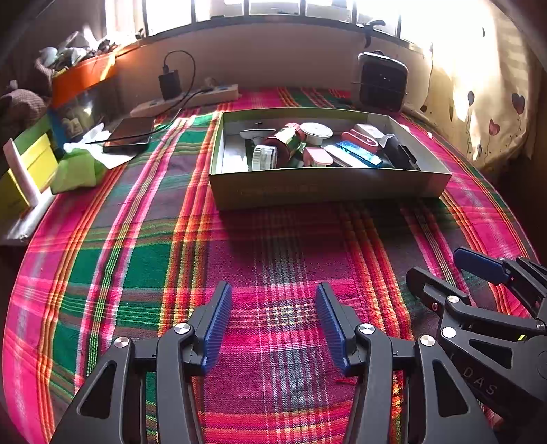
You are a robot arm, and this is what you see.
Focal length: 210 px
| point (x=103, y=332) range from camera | 9.7 cm |
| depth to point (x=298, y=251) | 14.6 cm |
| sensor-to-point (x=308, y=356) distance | 9.8 cm |
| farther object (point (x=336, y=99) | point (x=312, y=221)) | point (x=336, y=99) |
